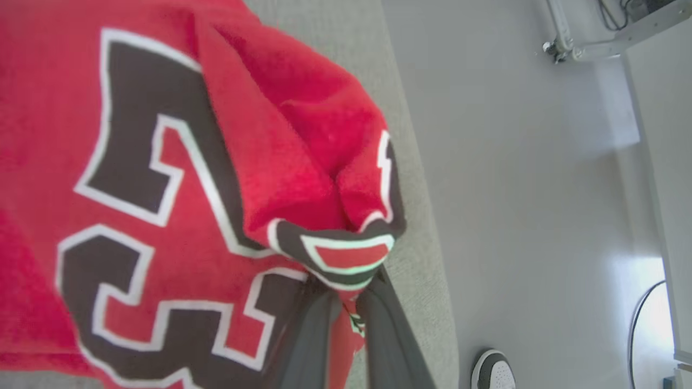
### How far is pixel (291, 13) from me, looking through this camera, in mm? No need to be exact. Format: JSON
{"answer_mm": 169}

